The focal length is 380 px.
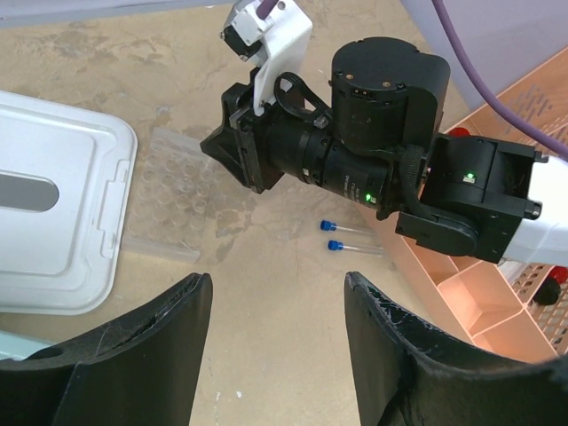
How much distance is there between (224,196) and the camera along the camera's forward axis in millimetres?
460

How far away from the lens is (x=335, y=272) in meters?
0.484

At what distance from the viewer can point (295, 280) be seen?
45.9 centimetres

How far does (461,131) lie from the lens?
24.51 inches

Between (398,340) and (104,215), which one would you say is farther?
(104,215)

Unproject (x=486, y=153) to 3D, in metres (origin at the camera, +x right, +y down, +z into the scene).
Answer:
(0.139, -0.040, 0.256)

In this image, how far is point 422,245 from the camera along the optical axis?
0.268 metres

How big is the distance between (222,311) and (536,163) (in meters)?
0.320

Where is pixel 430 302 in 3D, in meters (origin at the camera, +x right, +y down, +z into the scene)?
(0.198, 0.120, 0.504)

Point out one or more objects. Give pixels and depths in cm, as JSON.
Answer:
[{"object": "table", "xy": [287, 276], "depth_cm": 45.7}]

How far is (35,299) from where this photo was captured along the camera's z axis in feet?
1.118

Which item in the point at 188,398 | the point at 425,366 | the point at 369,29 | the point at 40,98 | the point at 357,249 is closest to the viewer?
the point at 425,366

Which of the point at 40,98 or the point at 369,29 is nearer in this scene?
the point at 40,98

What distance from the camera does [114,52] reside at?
0.470 m

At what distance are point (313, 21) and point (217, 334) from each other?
512mm

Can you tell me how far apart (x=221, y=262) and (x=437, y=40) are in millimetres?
617

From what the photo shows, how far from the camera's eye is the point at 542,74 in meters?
0.550

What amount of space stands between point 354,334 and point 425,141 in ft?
0.528
